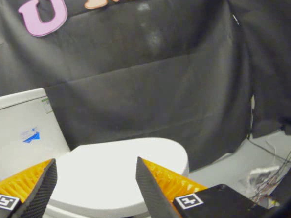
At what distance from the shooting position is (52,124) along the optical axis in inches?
19.60

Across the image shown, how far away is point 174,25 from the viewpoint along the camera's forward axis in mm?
703

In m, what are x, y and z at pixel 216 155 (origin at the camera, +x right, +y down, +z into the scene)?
(0.423, 0.295, 0.818)

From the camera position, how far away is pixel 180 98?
30.58 inches

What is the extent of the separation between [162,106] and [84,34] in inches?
21.54

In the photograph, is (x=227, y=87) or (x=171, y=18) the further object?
(x=227, y=87)

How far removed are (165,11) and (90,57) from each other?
471 millimetres

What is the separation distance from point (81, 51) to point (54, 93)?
27.9 cm

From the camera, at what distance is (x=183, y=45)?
0.740 m

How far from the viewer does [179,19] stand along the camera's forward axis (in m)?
0.695

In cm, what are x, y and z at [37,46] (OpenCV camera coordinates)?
(-53.8, -37.9, 62.8)

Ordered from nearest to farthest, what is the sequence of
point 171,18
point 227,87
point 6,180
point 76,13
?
point 6,180 → point 76,13 → point 171,18 → point 227,87

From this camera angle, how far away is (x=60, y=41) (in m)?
0.643

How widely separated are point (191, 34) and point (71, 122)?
804 mm

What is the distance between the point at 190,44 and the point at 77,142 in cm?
81.4

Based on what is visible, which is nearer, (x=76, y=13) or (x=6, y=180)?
(x=6, y=180)

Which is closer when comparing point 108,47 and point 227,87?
point 108,47

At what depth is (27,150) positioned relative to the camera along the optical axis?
360 mm

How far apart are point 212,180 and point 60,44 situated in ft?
3.355

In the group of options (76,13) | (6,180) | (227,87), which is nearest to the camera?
(6,180)

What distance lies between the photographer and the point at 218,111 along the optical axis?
0.792 m

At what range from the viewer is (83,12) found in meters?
0.603

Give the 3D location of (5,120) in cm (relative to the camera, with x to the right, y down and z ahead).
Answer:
(-37.8, 4.6, 31.5)
